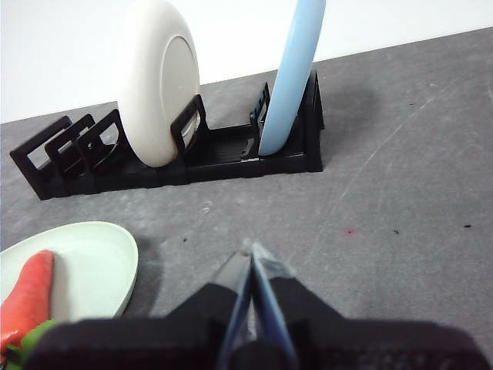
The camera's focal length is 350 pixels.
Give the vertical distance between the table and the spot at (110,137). About 0.025 m
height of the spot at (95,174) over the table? About 0.024 m
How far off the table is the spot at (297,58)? About 0.131 m
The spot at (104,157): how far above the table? About 0.029 m
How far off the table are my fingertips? About 0.121 m
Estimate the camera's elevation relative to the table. About 0.215 m
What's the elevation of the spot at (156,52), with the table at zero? About 0.153 m
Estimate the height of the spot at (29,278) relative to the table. About 0.029 m
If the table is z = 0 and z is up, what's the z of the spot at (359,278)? About 0.000 m
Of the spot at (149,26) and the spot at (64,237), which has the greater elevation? The spot at (149,26)
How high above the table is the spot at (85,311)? About 0.000 m
